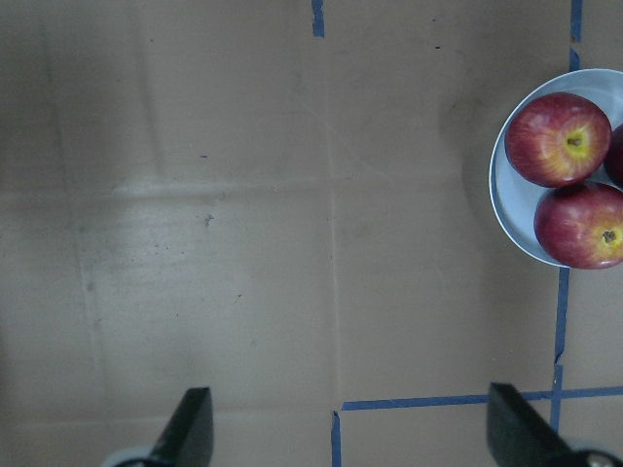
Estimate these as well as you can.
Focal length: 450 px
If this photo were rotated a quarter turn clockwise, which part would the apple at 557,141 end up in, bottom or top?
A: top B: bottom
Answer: B
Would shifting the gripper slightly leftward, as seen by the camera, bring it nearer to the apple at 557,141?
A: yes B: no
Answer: B
